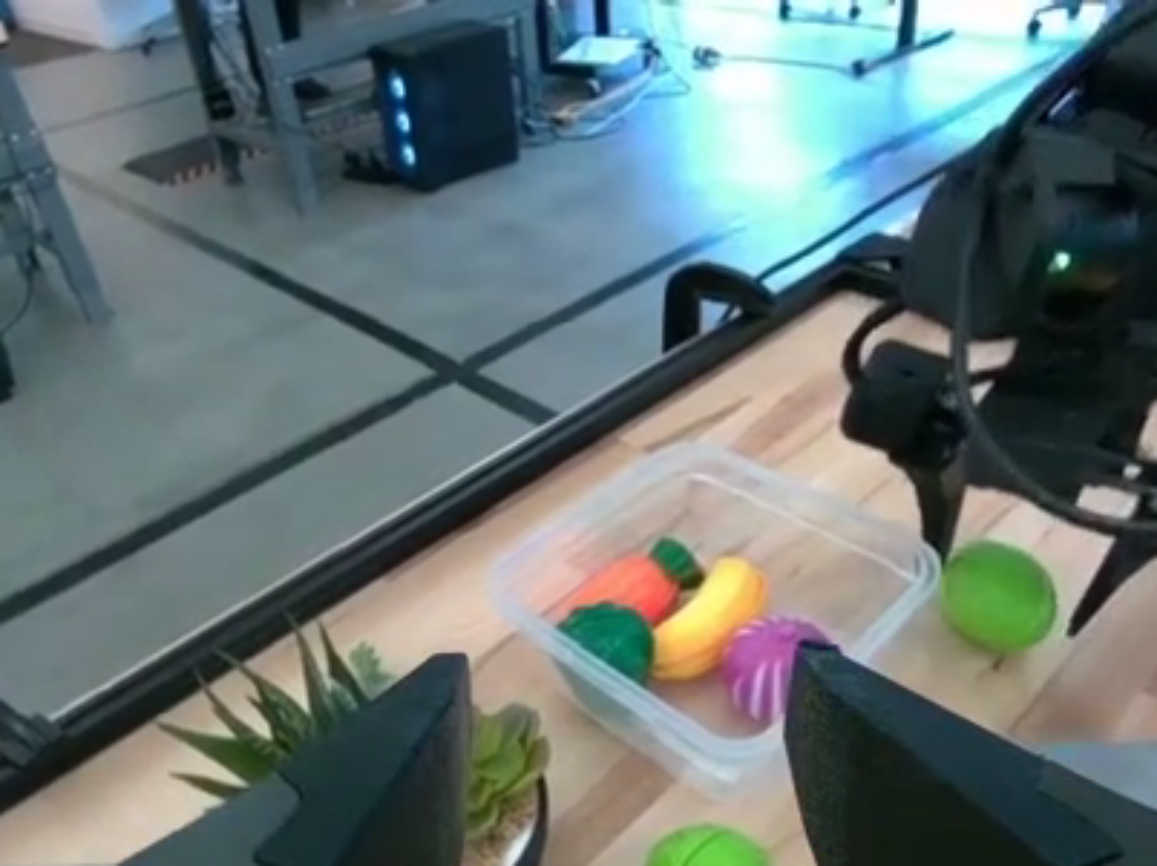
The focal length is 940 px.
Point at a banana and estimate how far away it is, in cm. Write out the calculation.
Location: (729, 602)
Edges: (658, 678), (755, 571)
Span in pixels = sqrt((755 - 658)^2 + (678 - 571)^2) = 144 px
True span: about 7.8 cm
Depth = focal length * true span / span in pixels = 940 * 7.8 / 144 = 50.9 cm
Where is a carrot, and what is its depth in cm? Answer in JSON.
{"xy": [637, 585], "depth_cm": 49.1}
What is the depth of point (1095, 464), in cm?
36.5
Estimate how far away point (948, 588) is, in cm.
47.5
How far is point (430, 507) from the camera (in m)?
0.596
